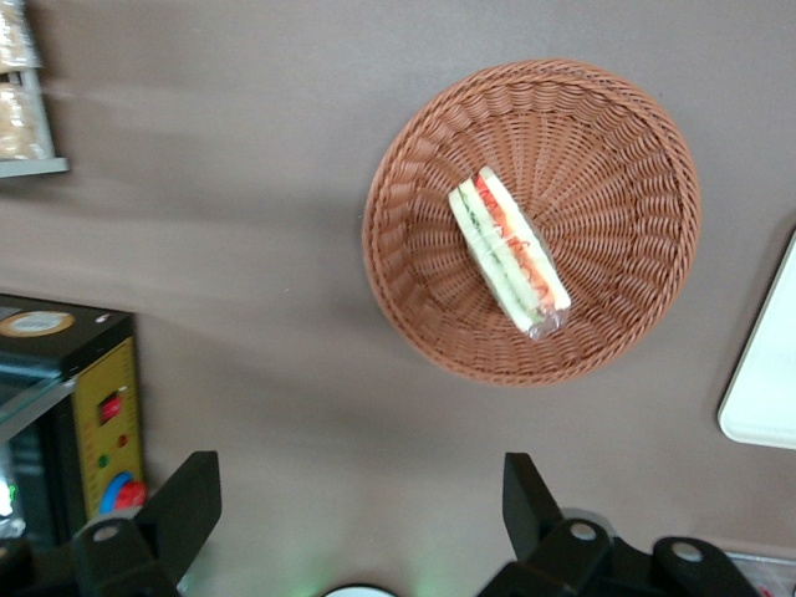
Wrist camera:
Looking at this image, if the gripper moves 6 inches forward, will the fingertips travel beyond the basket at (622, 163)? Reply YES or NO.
NO

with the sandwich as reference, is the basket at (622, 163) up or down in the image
up

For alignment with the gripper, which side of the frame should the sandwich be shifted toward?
left

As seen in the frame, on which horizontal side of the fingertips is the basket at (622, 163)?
right

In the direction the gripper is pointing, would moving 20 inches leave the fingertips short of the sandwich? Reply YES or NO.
NO

